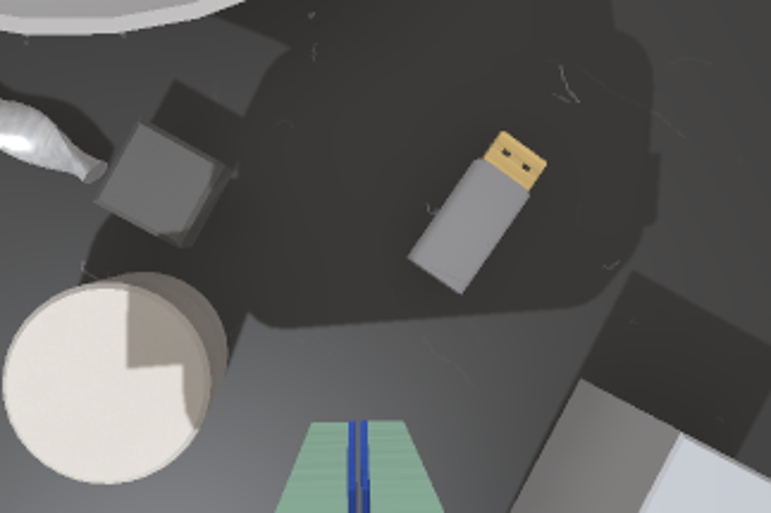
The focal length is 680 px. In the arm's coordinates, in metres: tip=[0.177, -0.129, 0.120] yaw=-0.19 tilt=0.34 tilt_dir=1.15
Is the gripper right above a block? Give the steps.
Block: at (163, 184)
Where the gripper would land: (341, 382)
Error right in the image ≈ -0.039 m
Error up in the image ≈ 0.050 m
Image right, in the arm's axes = (cos(yaw), sin(yaw)) = (cos(-0.19), sin(-0.19)) = (0.982, -0.189)
Image up, in the arm's axes = (-sin(yaw), cos(yaw)) = (0.189, 0.982)
Move = error right * image right + error up * image up = -0.039 * (0.982, -0.189) + 0.050 * (0.189, 0.982) = (-0.029, 0.056) m
Target = tip + move = (0.177, -0.129) + (-0.029, 0.056) = (0.148, -0.073) m
Length of the move = sqrt((-0.029)^2 + 0.056^2) = 0.063 m
Lined up (within 0.02 m)? 0.063 >= 0.02, so no
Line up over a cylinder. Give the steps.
Cylinder: at (115, 375)
Where the gripper would land: (341, 382)
Error right in the image ≈ -0.047 m
Error up in the image ≈ 0.011 m
Image right, in the arm's axes = (cos(yaw), sin(yaw)) = (cos(-0.19), sin(-0.19)) = (0.982, -0.189)
Image up, in the arm's axes = (-sin(yaw), cos(yaw)) = (0.189, 0.982)
Move = error right * image right + error up * image up = -0.047 * (0.982, -0.189) + 0.011 * (0.189, 0.982) = (-0.044, 0.020) m
Target = tip + move = (0.177, -0.129) + (-0.044, 0.020) = (0.133, -0.109) m
Length of the move = sqrt((-0.044)^2 + 0.020^2) = 0.048 m
Lined up before the move (within 0.02 m)? 0.048 >= 0.02, so no
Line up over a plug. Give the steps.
Plug: at (478, 213)
Where the gripper would land: (341, 382)
Error right in the image ≈ 0.035 m
Error up in the image ≈ 0.042 m
Image right, in the arm's axes = (cos(yaw), sin(yaw)) = (cos(-0.19), sin(-0.19)) = (0.982, -0.189)
Image up, in the arm's axes = (-sin(yaw), cos(yaw)) = (0.189, 0.982)
Move = error right * image right + error up * image up = 0.035 * (0.982, -0.189) + 0.042 * (0.189, 0.982) = (0.042, 0.035) m
Target = tip + move = (0.177, -0.129) + (0.042, 0.035) = (0.219, -0.094) m
Length of the move = sqrt(0.042^2 + 0.035^2) = 0.055 m
Lined up before the move (within 0.02 m)? 0.055 >= 0.02, so no
